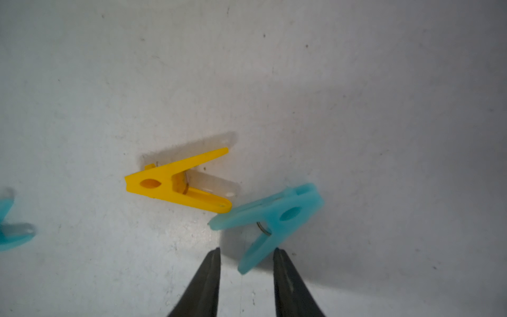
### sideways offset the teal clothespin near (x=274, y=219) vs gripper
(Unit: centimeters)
right: 1.3 cm

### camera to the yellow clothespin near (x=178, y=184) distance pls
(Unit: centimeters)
9.2 cm

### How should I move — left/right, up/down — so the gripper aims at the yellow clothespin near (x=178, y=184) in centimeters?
left: 3.7 cm / up: 3.6 cm

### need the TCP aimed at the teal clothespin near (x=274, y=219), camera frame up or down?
up

